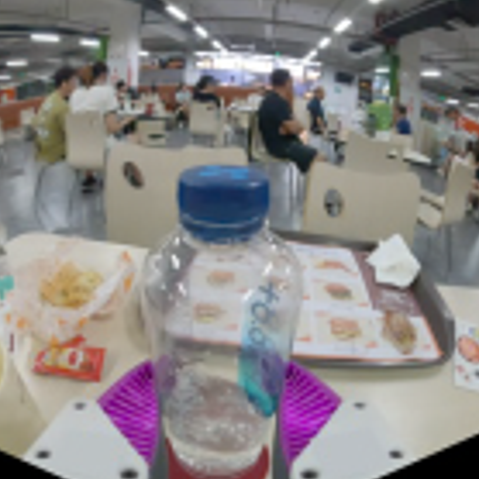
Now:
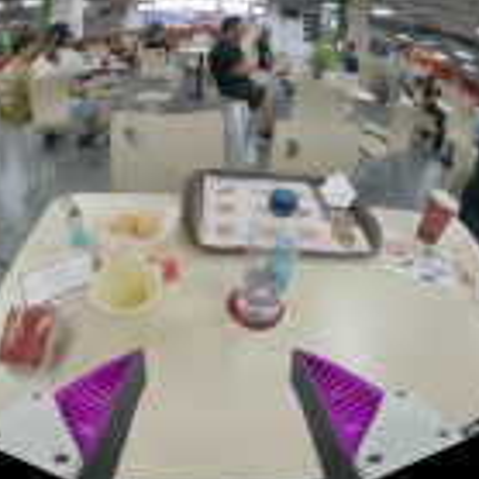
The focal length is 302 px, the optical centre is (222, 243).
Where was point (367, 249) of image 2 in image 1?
[433, 355]
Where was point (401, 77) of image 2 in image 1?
[452, 143]
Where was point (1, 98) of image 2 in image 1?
[39, 129]
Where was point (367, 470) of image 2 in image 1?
on the gripper
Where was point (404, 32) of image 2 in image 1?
[453, 96]
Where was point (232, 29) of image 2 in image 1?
[281, 82]
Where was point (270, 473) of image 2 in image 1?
out of view
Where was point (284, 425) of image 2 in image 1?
out of view
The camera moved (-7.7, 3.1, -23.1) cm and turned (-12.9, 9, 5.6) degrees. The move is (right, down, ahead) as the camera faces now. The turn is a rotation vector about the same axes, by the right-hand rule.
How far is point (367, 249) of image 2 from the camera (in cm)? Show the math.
Match in image 1: (433, 355)
Lens distortion: too large to triangulate
Estimated depth ≈ 58.5 cm
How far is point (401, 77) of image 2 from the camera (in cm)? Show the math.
Match in image 1: (452, 143)
Lens distortion: too large to triangulate
Estimated depth ≈ 529.7 cm
